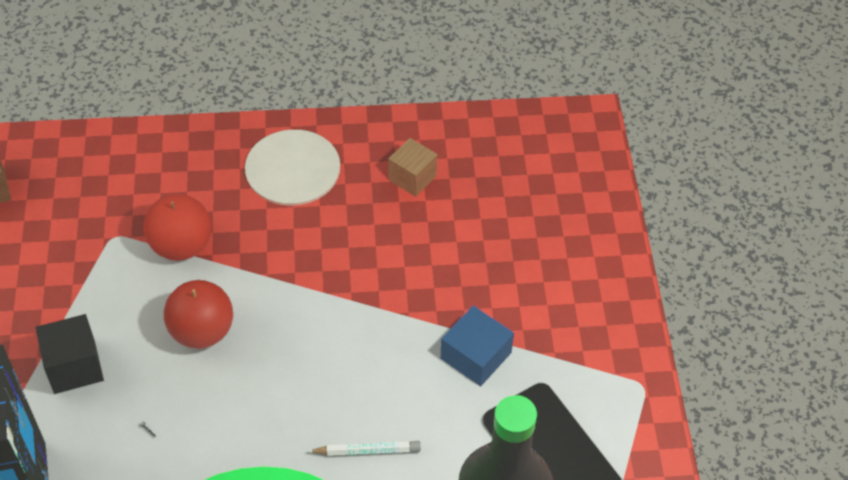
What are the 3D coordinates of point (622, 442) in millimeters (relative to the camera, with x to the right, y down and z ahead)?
(191, 195, 1331)

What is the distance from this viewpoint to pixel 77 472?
1303mm

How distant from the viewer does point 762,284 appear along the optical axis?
2.574m

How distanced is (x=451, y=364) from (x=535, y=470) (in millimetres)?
320

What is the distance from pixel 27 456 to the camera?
3.935 ft

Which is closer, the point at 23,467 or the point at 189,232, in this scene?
the point at 23,467

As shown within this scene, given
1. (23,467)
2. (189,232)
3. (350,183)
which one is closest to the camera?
(23,467)

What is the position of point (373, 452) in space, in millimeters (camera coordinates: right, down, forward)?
(-48, 202, 1313)

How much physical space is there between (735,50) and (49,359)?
1.970m

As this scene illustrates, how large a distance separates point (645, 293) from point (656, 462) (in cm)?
19.4

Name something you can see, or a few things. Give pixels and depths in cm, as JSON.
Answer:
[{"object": "block", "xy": [476, 345], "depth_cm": 134.8}, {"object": "cube", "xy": [412, 167], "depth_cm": 147.9}]

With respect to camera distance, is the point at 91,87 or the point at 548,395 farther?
the point at 91,87

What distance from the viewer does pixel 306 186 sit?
150.4 centimetres

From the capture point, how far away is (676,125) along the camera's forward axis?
2.800m

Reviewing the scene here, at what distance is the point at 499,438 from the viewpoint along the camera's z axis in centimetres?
101.8

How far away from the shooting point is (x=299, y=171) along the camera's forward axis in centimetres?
151.6

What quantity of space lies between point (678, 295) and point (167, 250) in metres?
1.363

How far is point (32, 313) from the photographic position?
1407 millimetres
